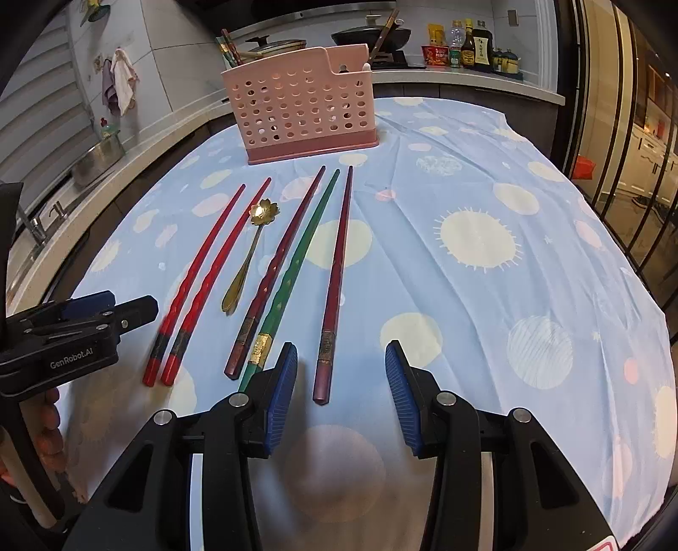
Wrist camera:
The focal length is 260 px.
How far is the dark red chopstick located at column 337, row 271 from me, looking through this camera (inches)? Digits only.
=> 6.8
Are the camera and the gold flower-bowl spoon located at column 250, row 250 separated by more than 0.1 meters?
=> Yes.
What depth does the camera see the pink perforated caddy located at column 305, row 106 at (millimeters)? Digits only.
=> 268
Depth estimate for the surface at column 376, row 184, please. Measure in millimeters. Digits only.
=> 241
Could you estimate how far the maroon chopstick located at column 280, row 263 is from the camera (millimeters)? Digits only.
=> 187
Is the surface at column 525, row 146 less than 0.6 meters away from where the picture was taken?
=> Yes.
